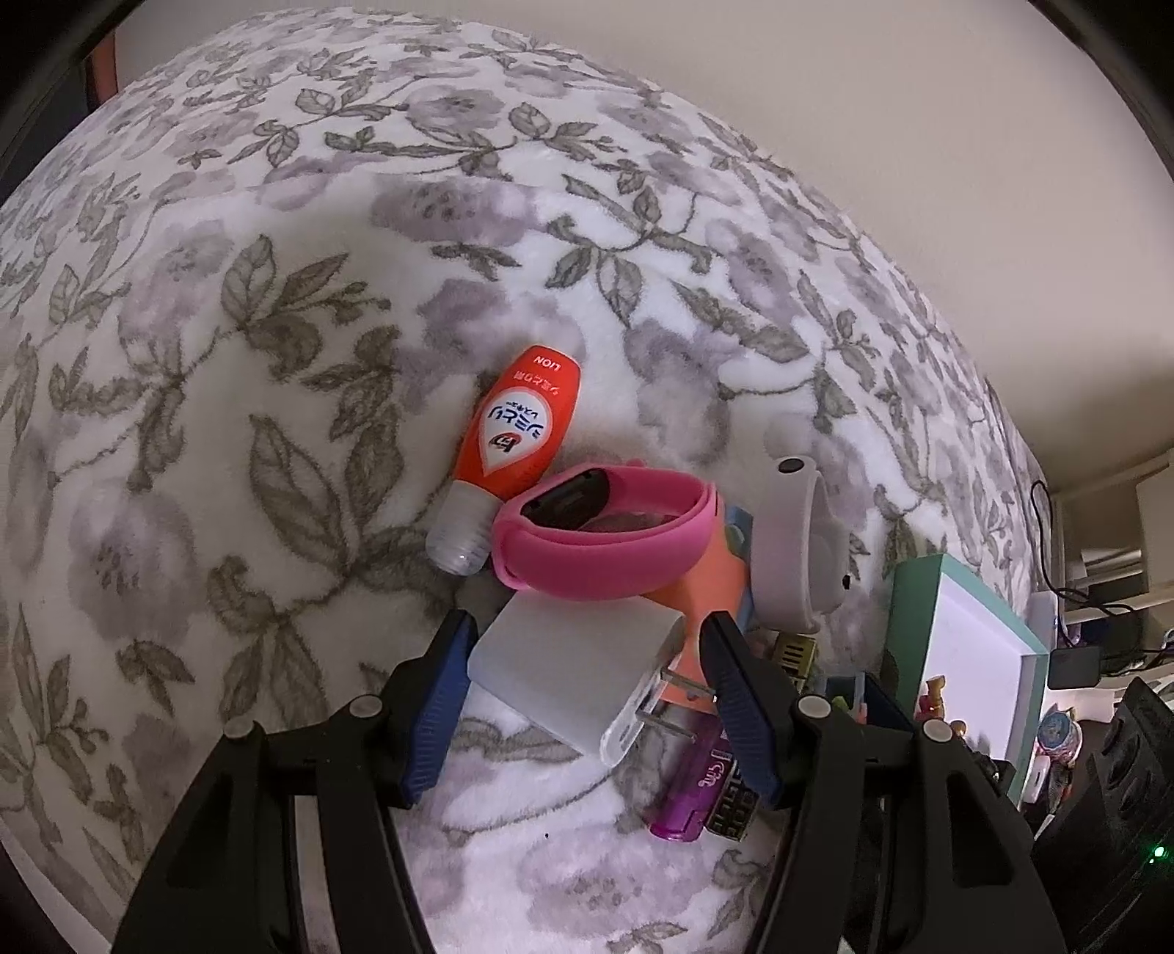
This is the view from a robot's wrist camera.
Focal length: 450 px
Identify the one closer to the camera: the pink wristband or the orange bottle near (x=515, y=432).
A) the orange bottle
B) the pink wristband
B) the pink wristband

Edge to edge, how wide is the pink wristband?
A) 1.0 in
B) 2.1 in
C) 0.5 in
B) 2.1 in

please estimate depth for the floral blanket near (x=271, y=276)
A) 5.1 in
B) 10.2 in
A) 5.1 in

